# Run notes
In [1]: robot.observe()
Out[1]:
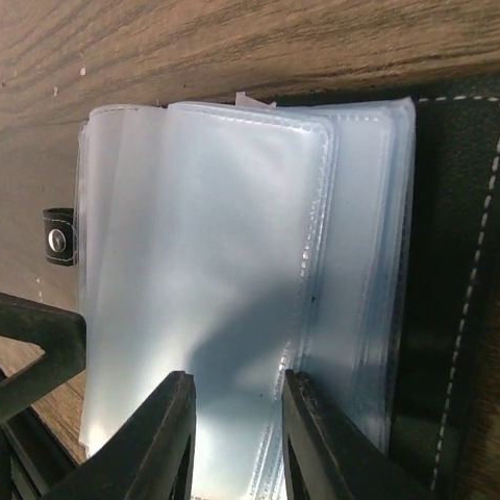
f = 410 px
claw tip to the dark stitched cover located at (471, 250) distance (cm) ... 5.8
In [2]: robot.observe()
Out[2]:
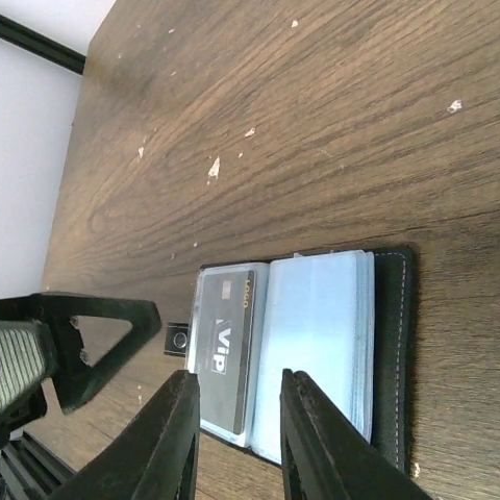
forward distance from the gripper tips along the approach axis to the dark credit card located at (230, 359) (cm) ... 10.5
